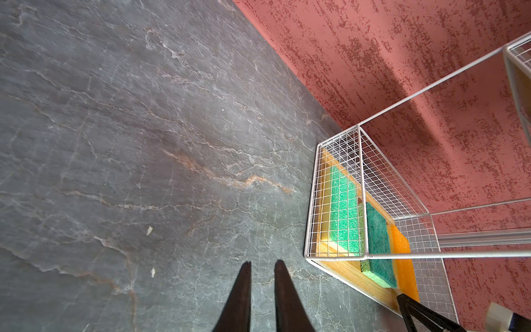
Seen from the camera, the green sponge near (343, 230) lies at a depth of 258 millimeters.
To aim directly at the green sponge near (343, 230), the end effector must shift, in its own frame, down.
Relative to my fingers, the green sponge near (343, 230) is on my right.
